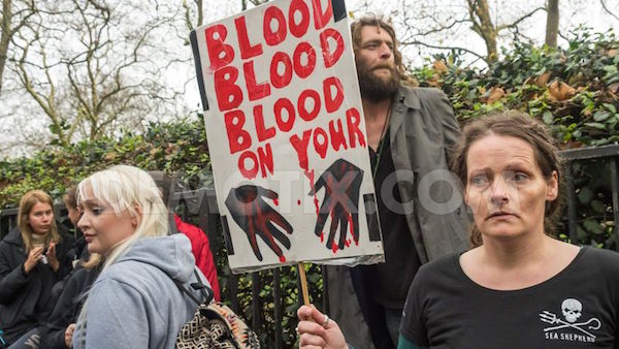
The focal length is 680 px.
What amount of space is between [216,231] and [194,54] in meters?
1.62

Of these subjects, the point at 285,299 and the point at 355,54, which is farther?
the point at 285,299

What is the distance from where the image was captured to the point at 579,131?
3.11 m

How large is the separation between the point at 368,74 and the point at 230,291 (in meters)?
1.76

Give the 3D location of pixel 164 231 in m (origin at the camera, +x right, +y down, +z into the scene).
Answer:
(-0.59, 0.23, 2.77)

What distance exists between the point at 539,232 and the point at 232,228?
1.39 metres

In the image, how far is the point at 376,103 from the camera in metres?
3.15

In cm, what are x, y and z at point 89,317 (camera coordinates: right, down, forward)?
(-76, 49, 236)

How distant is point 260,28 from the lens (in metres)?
2.87

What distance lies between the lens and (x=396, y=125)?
9.80 feet

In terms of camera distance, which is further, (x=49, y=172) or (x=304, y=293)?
(x=49, y=172)

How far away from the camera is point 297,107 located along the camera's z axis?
274 cm

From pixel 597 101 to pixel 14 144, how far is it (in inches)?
984

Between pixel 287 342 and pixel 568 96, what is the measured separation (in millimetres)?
2146

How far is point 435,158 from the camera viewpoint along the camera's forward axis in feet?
9.55

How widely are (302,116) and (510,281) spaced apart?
1.26 m

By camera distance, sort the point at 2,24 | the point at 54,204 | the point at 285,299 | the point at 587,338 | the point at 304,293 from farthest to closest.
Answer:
the point at 2,24
the point at 54,204
the point at 285,299
the point at 304,293
the point at 587,338

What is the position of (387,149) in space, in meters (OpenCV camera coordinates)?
(0.34, -0.11, 3.02)

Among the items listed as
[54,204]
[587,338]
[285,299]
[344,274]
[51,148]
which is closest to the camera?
[587,338]

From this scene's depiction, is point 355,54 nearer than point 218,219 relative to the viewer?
Yes

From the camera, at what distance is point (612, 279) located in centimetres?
159

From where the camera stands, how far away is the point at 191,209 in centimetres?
436

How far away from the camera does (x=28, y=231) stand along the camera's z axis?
5.16m
